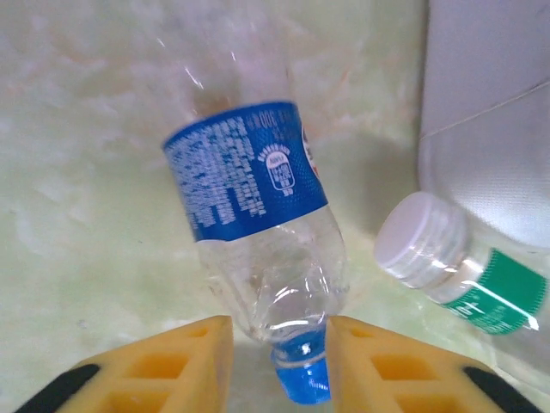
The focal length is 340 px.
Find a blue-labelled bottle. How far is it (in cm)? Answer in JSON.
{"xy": [210, 72], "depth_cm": 17.0}
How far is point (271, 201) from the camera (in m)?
0.11
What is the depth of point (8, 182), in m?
0.15
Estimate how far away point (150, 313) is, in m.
0.16
